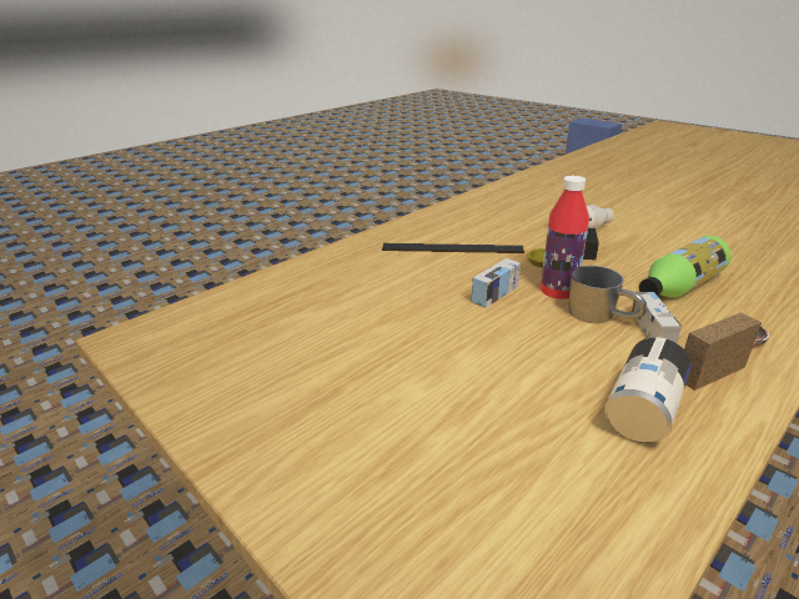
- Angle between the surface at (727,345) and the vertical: 0 degrees
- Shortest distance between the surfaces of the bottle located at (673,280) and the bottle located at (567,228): 3.4 in
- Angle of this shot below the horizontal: 30 degrees
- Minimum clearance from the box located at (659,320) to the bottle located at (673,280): 0.3 in
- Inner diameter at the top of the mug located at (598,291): 2.7 in
